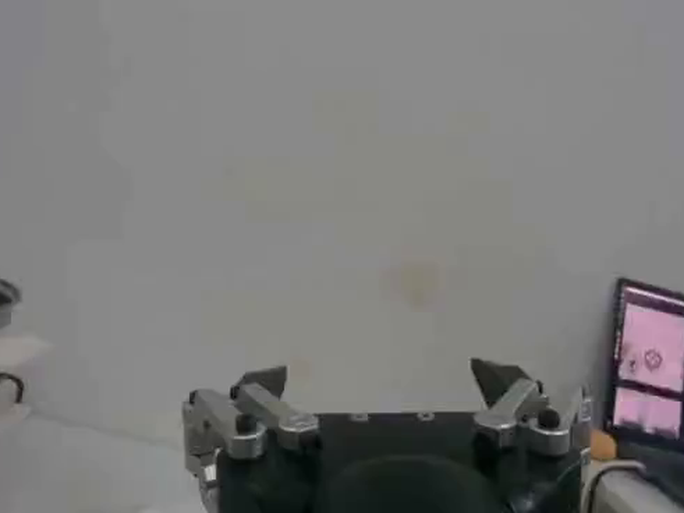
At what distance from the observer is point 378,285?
0.676m

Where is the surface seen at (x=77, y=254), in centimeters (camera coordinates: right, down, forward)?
(-37.3, -0.3, 65.2)

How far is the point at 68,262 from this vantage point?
653mm

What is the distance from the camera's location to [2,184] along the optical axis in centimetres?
64.6

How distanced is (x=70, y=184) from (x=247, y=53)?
30.8cm

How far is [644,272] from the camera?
70.8 centimetres

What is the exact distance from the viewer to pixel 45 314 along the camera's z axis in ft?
2.134

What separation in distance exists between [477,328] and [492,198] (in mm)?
199

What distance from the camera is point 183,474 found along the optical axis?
594mm

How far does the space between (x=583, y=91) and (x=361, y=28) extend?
1.156 feet

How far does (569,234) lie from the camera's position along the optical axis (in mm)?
695

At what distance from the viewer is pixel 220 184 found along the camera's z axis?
655 mm

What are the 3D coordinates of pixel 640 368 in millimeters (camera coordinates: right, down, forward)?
(459, 172, 672)

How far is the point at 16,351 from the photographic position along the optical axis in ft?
1.217

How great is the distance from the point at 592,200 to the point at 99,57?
29.59 inches

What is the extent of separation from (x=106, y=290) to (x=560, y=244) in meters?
0.680

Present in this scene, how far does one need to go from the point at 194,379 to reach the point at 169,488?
15.0 cm

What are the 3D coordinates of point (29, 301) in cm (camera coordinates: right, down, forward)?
(-43.9, 6.4, 65.0)
